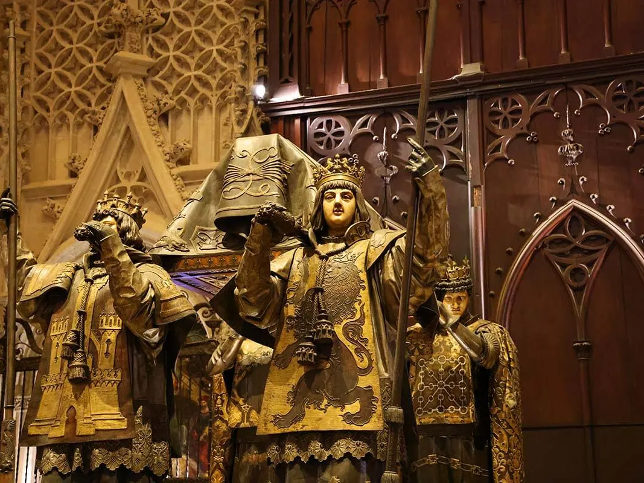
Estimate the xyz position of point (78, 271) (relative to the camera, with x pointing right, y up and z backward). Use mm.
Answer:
(-1098, -137, -4551)

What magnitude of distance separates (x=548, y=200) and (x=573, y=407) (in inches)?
48.5

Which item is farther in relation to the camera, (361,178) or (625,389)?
(625,389)

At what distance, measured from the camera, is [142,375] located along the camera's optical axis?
4.33 meters

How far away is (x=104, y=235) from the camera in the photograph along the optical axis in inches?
165

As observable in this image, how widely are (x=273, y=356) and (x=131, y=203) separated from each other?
4.40 ft

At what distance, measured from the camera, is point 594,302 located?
5.87 m

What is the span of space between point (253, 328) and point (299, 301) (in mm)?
304

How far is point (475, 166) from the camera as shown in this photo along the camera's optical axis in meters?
6.22

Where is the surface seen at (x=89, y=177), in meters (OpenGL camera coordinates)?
(-1.66, 0.45, -7.20)

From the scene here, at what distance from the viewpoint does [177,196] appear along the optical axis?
6.93 metres

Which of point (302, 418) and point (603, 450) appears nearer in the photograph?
point (302, 418)

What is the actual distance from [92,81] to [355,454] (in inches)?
190

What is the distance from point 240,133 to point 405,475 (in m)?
3.80

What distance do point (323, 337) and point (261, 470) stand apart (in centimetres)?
113

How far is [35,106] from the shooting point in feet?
24.8

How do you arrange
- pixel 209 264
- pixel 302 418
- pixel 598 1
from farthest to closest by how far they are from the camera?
pixel 598 1 > pixel 209 264 > pixel 302 418

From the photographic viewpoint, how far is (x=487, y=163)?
20.4 feet

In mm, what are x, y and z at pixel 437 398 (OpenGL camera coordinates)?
(556, -755, -4889)

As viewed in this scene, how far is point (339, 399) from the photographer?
355 cm

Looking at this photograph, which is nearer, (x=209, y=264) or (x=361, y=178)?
(x=361, y=178)

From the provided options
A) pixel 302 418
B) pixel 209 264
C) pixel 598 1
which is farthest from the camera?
pixel 598 1

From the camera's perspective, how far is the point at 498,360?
492 centimetres
